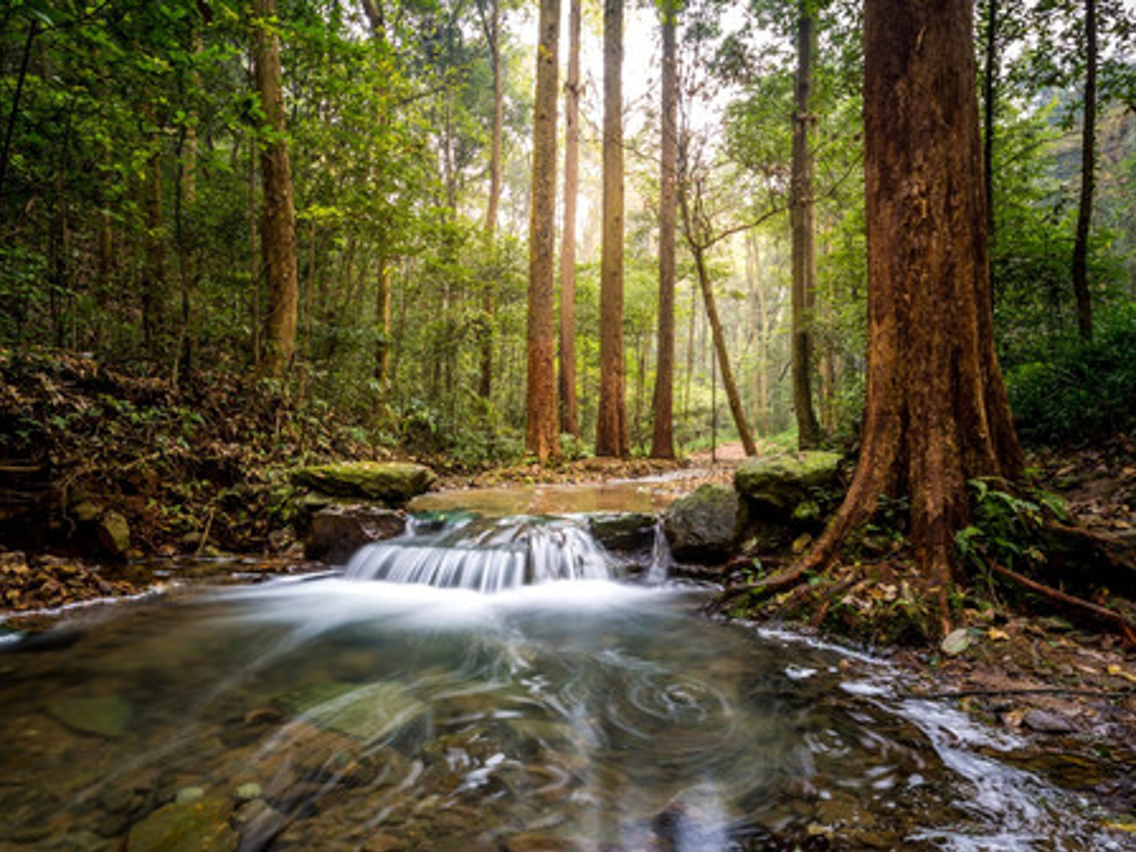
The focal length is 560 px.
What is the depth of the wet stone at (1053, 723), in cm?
248.8
